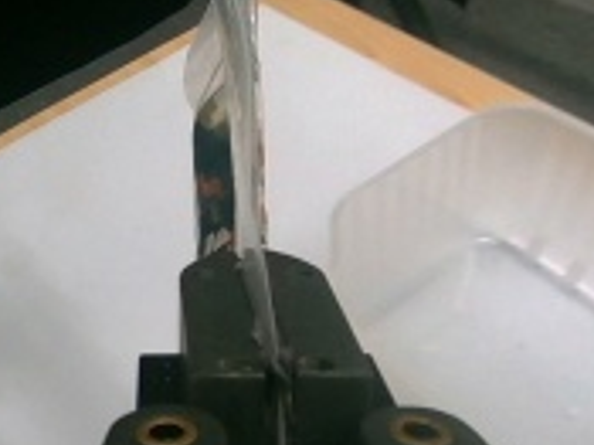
Input: Which of these is closer to the viewer: pixel (554, 56) or pixel (89, 314)? Reply in plain English.
Output: The nearer one is pixel (89, 314).
Input: Compare the depth of pixel (412, 422) and pixel (15, 392); which is closer to the camera? Reply in plain English.
Output: Pixel (412, 422) is in front.
Input: Distance of pixel (259, 5) from the lens (meters)? Reply in plain English.
Output: Looks like 0.657 m.
Input: Camera-to-pixel (310, 157) range (meters)? Reply in plain English.
Output: Looks like 0.509 m.
Input: Estimate depth: pixel (286, 93). Give it in meters. Reply in plain English.
Output: 0.557 m from the camera.
